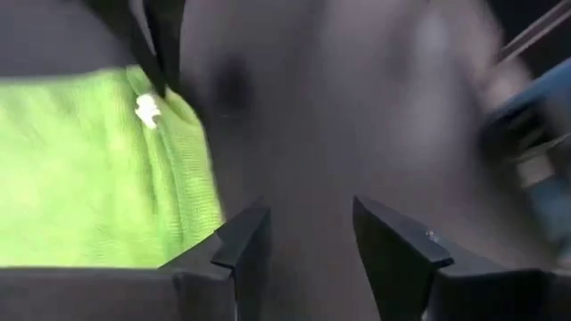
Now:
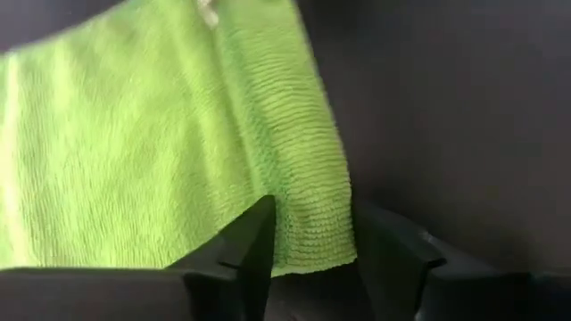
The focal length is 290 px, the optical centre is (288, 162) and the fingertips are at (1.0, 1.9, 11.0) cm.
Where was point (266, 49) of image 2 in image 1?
[188, 150]
